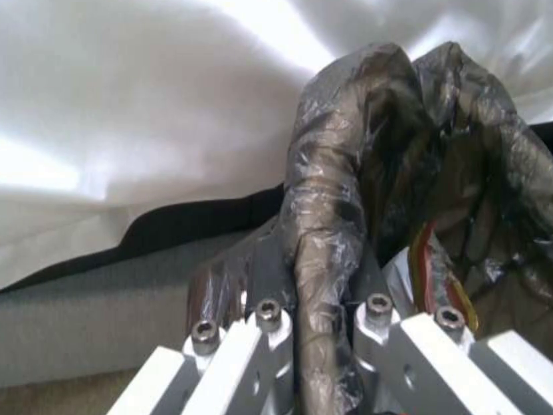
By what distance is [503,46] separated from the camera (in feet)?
0.778

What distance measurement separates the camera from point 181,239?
0.346m

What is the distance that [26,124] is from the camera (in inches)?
6.11

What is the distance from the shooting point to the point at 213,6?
15.8 cm

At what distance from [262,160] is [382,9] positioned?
10.1 centimetres

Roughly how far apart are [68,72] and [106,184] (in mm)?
52

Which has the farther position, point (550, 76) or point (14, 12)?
point (550, 76)

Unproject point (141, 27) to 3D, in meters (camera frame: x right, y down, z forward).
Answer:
(-0.062, -0.062, 0.150)

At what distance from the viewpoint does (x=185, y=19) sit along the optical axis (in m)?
0.155

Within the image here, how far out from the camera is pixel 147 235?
1.065 ft

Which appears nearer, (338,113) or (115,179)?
(338,113)

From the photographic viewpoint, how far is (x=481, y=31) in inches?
8.86

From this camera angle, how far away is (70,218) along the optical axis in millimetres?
206

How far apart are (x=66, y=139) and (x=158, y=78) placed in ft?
0.172

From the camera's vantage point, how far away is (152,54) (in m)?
0.159

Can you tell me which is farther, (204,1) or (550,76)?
(550,76)

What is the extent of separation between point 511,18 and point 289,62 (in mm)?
163

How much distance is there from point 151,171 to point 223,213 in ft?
0.480

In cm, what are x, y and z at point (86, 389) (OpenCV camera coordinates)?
(-26.0, 18.7, 43.6)

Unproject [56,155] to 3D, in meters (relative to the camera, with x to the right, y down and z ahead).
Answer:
(-0.114, -0.020, 0.168)

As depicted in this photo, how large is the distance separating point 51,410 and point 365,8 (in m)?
0.502

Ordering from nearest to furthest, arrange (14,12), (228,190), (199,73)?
(14,12) < (199,73) < (228,190)

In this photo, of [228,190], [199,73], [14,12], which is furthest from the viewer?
[228,190]
